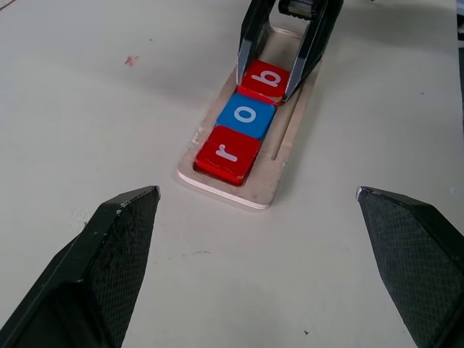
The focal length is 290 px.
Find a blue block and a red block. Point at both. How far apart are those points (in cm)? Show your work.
Blue block: at (245, 115), depth ≈ 18.5 cm
Red block: at (228, 154), depth ≈ 17.0 cm
Difference in the image plane ≈ 2.8 cm
Depth difference = 18.5 − 17.0 = 1.5 cm
Distance = √(difference in the image plane² + depth difference²) = √(2.8² + 1.5²) = 3.2 cm
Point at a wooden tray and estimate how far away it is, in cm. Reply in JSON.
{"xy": [257, 193], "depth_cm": 16.4}
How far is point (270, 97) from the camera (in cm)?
19.1
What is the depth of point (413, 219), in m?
0.07
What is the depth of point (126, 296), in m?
0.07
